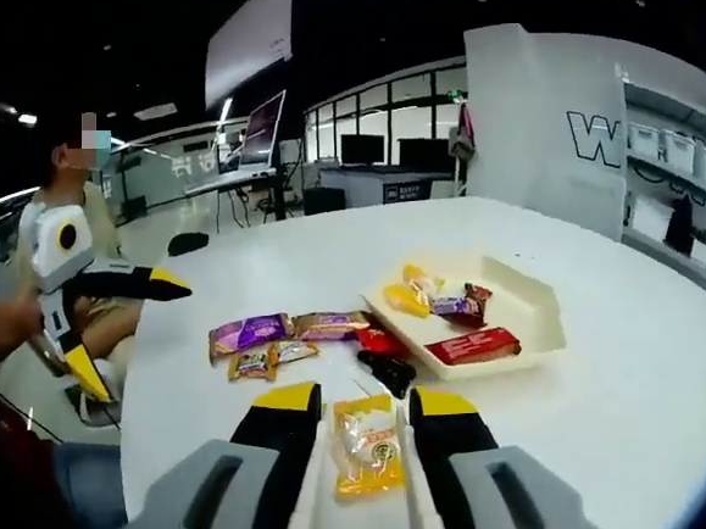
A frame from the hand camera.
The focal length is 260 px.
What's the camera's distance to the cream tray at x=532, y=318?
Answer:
Around 234 mm
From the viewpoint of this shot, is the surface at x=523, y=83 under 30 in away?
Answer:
No
